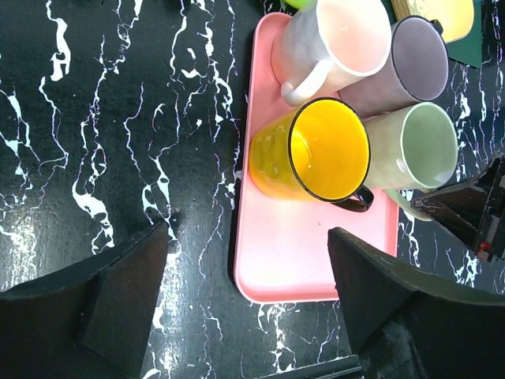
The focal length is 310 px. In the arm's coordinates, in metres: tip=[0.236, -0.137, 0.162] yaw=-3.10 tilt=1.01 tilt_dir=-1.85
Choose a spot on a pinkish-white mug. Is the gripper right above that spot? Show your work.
Pinkish-white mug: pixel (334, 40)
Spot straight below the gripper: (179, 222)
Offset right in the picture ≈ 0.141 m
Offset up in the picture ≈ 0.185 m
Picture right, in the arm's axes = (cos(yaw), sin(yaw)) = (cos(-3.10), sin(-3.10)) = (-0.999, -0.042)
Picture up, in the arm's axes = (-sin(yaw), cos(yaw)) = (0.042, -0.999)
Move = offset right × picture right + offset up × picture up = 0.141 × (-0.999, -0.042) + 0.185 × (0.042, -0.999) = (-0.133, -0.191) m
New position = tip + move = (0.236, -0.137) + (-0.133, -0.191) = (0.103, -0.328) m
Distance to move = √((-0.133)² + (-0.191)²) = 0.233 m
Lined up (within 0.02 m)? 0.233 ≥ 0.02, so no
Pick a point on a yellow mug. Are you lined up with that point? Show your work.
Yellow mug: pixel (315, 149)
Spot straight below the gripper: (179, 222)
Offset right in the picture ≈ 0.134 m
Offset up in the picture ≈ 0.076 m
Picture right, in the arm's axes = (cos(yaw), sin(yaw)) = (cos(-3.10), sin(-3.10)) = (-0.999, -0.042)
Picture up, in the arm's axes = (-sin(yaw), cos(yaw)) = (0.042, -0.999)
Move = offset right × picture right + offset up × picture up = 0.134 × (-0.999, -0.042) + 0.076 × (0.042, -0.999) = (-0.131, -0.082) m
New position = tip + move = (0.236, -0.137) + (-0.131, -0.082) = (0.105, -0.219) m
Distance to move = √((-0.131)² + (-0.082)²) = 0.155 m
Lined up (within 0.02 m)? 0.155 ≥ 0.02, so no
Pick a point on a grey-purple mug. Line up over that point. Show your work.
Grey-purple mug: pixel (406, 63)
Spot straight below the gripper: (179, 222)
Offset right in the picture ≈ 0.203 m
Offset up in the picture ≈ 0.160 m
Picture right, in the arm's axes = (cos(yaw), sin(yaw)) = (cos(-3.10), sin(-3.10)) = (-0.999, -0.042)
Picture up, in the arm's axes = (-sin(yaw), cos(yaw)) = (0.042, -0.999)
Move = offset right × picture right + offset up × picture up = 0.203 × (-0.999, -0.042) + 0.160 × (0.042, -0.999) = (-0.196, -0.168) m
New position = tip + move = (0.236, -0.137) + (-0.196, -0.168) = (0.040, -0.305) m
Distance to move = √((-0.196)² + (-0.168)²) = 0.258 m
Lined up before the move (within 0.02 m)? 0.258 ≥ 0.02, so no
